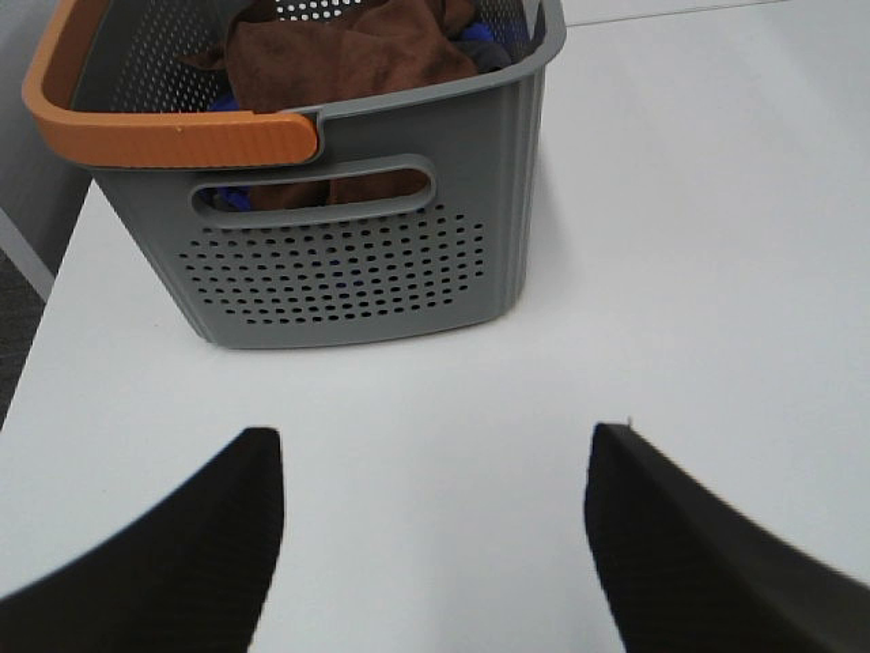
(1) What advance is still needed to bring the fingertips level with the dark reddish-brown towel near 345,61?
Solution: 33.4 centimetres ahead.
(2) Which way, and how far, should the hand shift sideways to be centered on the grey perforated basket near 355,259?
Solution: Something like 4.0 centimetres to the left.
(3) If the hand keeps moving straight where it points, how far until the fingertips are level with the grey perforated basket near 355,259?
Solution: Approx. 25.9 centimetres.
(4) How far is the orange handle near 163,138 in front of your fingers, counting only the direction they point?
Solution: Still 20.1 centimetres.
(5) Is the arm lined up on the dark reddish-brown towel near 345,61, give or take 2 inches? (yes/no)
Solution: No.
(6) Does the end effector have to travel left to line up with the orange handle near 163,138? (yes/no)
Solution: Yes.
